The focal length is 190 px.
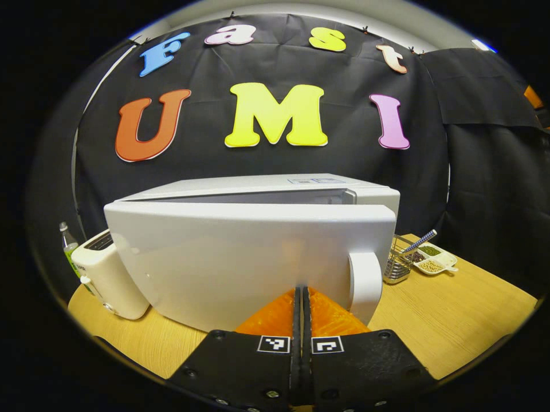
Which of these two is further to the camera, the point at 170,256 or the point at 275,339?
the point at 170,256

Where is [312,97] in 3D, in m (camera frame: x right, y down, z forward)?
(0.114, -0.446, 0.544)

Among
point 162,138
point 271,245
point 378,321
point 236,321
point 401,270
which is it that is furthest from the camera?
point 162,138

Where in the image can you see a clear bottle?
(67, 243)

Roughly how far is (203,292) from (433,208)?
992 millimetres

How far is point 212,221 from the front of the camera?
128mm

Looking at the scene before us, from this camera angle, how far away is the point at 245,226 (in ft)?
0.41

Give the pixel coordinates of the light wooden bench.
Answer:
(458, 309)

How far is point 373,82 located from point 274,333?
91.9 cm

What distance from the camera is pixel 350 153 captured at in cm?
57.8

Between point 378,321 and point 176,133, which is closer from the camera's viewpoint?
point 378,321

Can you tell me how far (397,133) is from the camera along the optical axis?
0.56 m

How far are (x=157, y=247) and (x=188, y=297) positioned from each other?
2.67 inches

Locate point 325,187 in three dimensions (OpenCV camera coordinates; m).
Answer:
(0.060, -0.025, 0.213)

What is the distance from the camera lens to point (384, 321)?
0.21m

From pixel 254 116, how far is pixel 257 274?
562 millimetres

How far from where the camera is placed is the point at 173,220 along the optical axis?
0.13 meters

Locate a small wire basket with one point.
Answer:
[398,266]

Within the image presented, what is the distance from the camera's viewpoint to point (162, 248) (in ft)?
0.46

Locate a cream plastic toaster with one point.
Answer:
(106, 273)

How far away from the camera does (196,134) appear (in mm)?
504
